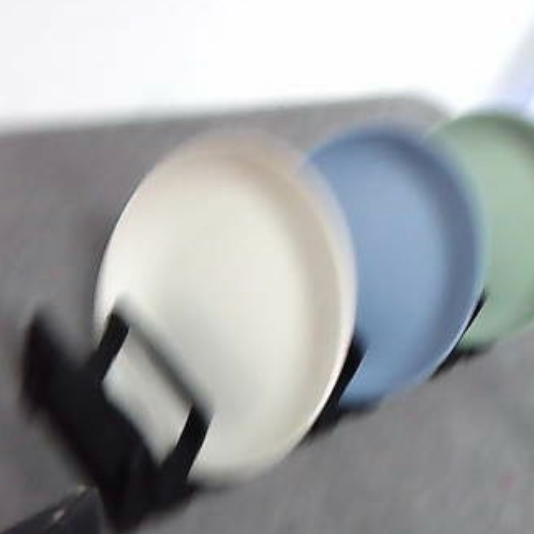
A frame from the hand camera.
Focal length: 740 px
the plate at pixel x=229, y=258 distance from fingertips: 38.5 centimeters
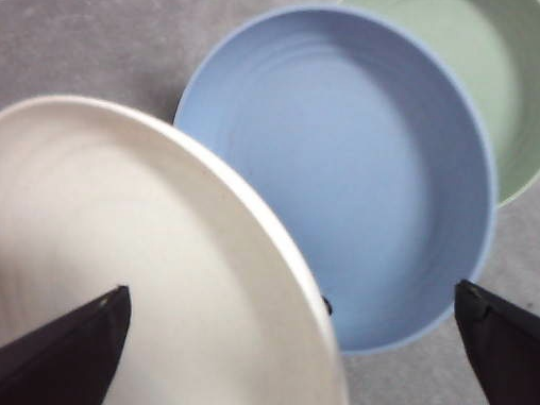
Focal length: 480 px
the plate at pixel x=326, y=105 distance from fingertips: 17.5 centimeters
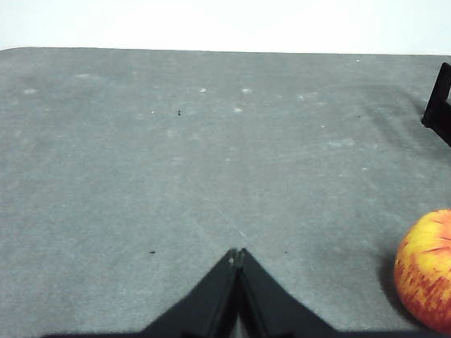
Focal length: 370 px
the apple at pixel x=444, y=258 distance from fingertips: 13.0 centimeters
